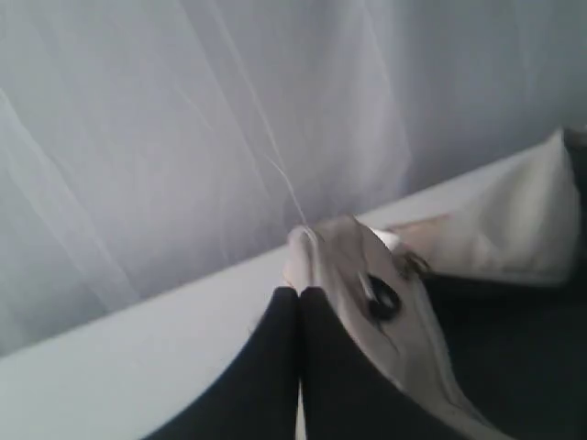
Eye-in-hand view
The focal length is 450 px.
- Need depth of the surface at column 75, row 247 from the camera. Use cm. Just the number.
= 72.1
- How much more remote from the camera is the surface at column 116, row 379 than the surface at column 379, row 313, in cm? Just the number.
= 24.4
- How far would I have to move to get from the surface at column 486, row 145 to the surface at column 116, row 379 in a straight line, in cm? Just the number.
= 68.9
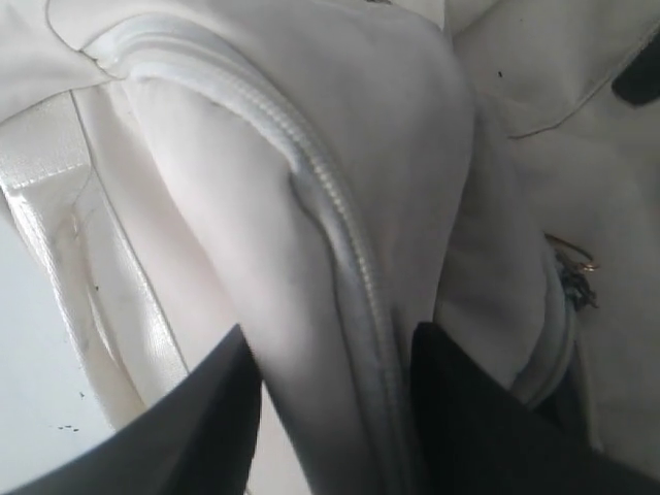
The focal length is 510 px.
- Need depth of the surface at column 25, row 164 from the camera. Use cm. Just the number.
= 22.0
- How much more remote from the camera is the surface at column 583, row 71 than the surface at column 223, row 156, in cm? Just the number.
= 16.5
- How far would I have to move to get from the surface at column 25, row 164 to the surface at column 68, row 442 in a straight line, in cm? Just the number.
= 14.0
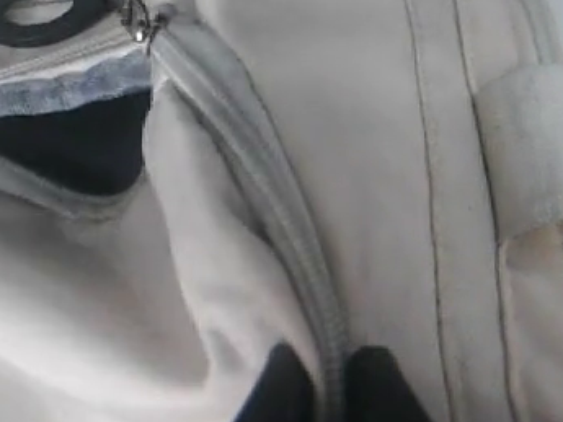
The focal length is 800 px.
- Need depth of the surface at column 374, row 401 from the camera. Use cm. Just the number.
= 9.7
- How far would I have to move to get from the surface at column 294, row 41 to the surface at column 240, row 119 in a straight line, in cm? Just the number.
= 2.4
